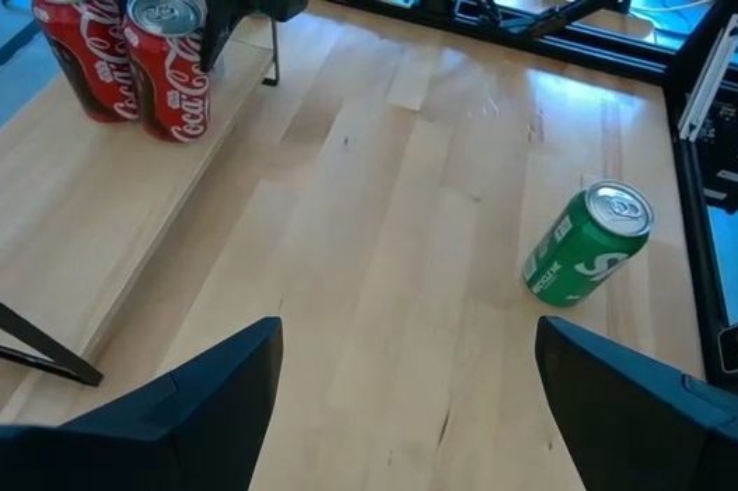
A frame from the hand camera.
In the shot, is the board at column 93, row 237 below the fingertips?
No

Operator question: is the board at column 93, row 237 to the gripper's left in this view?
Yes

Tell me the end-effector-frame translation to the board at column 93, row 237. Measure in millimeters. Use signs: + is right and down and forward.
(-240, 59, 267)

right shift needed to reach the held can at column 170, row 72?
No

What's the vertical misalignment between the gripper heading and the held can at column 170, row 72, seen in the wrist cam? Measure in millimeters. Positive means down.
-72

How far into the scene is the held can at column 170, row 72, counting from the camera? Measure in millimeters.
365

